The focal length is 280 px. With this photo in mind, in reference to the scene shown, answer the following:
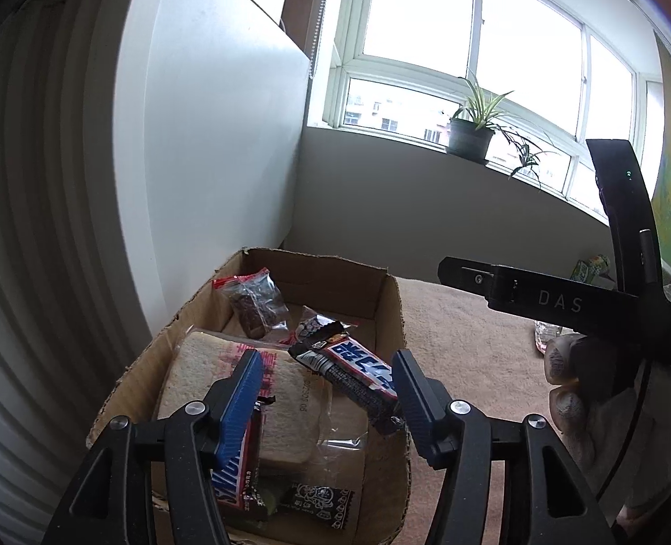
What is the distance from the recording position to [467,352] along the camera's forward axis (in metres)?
0.28

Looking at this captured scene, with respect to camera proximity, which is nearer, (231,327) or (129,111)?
(129,111)

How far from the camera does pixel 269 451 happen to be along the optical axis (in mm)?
129

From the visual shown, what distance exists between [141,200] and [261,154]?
31.6cm

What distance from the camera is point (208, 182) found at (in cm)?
29.3

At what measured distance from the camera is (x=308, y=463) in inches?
5.13

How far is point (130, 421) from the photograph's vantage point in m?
0.06

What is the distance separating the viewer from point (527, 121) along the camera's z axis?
3.874 feet

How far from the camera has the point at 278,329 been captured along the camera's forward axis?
238 millimetres

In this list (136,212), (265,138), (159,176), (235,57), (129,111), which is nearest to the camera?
(129,111)

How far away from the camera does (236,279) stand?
0.803 feet

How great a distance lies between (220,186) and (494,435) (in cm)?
36.9

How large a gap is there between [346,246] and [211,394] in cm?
79.9

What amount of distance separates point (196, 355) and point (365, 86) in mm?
1571

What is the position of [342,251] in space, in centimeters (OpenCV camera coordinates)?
(2.2, -6.6, 87.7)

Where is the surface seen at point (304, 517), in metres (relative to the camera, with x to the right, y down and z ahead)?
(-0.017, 0.146, 0.114)

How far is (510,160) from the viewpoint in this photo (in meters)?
1.35

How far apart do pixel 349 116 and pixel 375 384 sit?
1.54m

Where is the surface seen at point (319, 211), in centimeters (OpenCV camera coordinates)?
(-4.8, -18.5, 82.3)

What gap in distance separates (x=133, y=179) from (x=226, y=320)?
6.49 inches

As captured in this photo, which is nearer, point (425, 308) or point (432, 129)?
point (425, 308)

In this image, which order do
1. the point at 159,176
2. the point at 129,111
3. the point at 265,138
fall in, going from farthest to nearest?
the point at 265,138 → the point at 159,176 → the point at 129,111
